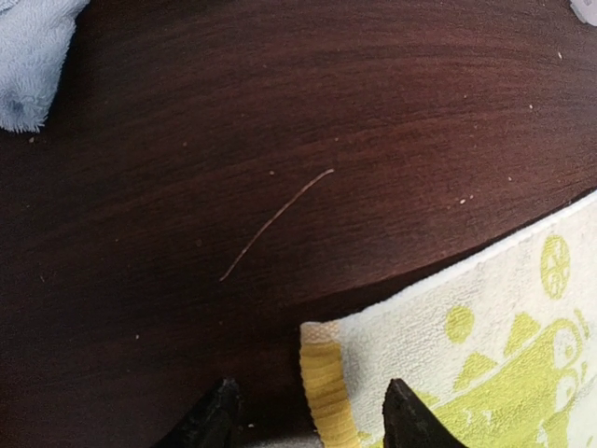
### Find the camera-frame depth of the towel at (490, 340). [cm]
I'd estimate 11.8 centimeters.

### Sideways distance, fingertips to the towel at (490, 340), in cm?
From here, 8.0 centimeters right.

